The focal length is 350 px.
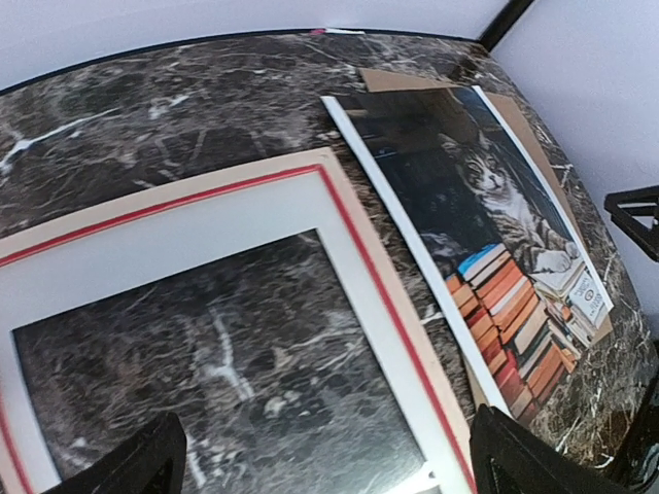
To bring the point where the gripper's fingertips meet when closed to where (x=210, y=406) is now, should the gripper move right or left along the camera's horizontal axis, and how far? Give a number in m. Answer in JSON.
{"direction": "left", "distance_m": 0.078}

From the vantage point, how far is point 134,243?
0.785ft

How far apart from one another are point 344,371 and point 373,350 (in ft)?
0.097

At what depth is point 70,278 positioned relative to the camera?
8.41 inches

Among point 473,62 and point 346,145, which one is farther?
point 473,62

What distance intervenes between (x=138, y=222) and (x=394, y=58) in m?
0.394

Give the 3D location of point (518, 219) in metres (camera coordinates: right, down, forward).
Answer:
(0.240, -0.035, 0.382)

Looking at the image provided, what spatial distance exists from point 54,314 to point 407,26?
61.6 cm

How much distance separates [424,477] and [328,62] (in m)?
0.444

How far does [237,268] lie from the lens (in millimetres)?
260

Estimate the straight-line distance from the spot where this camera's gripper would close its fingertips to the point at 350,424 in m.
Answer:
0.169

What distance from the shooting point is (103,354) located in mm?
206

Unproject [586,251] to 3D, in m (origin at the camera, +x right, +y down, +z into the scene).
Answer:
(0.391, 0.005, 0.419)

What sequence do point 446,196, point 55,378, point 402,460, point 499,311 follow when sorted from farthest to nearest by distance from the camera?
point 446,196
point 499,311
point 402,460
point 55,378

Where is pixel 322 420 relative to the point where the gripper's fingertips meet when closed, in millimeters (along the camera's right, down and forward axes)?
(-1, 71, 144)

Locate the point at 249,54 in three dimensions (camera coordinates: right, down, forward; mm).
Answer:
(-80, -220, 353)

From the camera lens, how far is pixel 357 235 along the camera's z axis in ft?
0.982

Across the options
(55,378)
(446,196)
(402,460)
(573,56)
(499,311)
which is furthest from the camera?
(573,56)

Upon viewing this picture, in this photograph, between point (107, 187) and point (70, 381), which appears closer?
point (70, 381)

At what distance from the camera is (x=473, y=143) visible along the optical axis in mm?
407

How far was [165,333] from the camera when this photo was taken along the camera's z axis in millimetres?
226

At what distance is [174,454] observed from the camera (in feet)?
0.278

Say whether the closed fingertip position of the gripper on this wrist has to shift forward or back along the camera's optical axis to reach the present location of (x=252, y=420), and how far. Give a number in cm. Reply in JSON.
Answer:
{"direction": "forward", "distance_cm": 13.0}

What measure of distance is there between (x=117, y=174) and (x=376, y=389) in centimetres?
27.2

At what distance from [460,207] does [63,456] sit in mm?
418

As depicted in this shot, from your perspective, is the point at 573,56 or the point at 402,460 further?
the point at 573,56

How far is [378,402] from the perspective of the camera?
0.833ft
